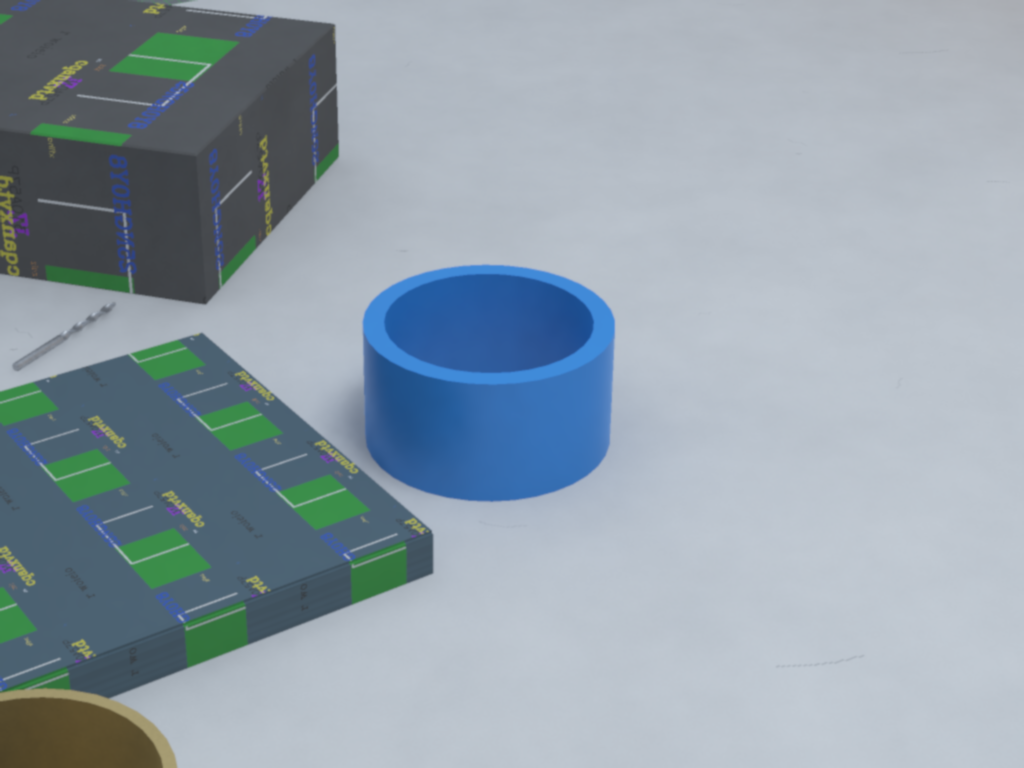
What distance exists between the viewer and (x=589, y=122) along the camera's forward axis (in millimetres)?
1004

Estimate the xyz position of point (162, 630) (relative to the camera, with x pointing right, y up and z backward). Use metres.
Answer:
(-0.107, -0.075, -0.605)

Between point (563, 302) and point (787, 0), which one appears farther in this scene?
point (787, 0)

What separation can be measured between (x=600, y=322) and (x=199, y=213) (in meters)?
0.19

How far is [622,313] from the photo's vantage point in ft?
2.71

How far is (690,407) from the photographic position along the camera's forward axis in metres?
0.76

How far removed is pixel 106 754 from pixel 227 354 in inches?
12.61

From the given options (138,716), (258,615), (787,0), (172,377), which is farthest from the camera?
(787,0)

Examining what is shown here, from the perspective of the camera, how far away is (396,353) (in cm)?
69.4

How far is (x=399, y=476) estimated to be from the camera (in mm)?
710

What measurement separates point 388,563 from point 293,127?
1.007 ft

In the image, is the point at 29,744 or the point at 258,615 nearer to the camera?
the point at 29,744

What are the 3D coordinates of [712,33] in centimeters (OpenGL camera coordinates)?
(11.4, 19.9, -112.1)

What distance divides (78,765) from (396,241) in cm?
45.5

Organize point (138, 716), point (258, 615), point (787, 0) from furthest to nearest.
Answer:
1. point (787, 0)
2. point (258, 615)
3. point (138, 716)

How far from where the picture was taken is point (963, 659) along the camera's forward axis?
626 mm

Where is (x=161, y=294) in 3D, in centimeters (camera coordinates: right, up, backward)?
(-14.7, 3.8, -82.8)

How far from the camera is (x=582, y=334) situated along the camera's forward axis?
2.414 ft

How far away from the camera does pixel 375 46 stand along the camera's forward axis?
3.589 ft

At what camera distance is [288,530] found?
65.3 cm

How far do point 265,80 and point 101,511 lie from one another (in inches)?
10.54

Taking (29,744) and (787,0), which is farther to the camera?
(787,0)

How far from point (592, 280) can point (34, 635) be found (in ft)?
1.08
